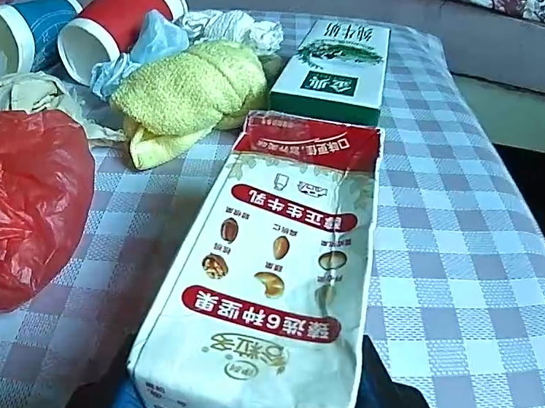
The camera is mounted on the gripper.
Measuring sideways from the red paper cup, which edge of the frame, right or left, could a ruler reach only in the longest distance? Right
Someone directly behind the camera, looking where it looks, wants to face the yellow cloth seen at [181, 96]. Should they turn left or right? Left
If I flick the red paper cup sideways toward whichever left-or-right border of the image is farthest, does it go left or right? Right
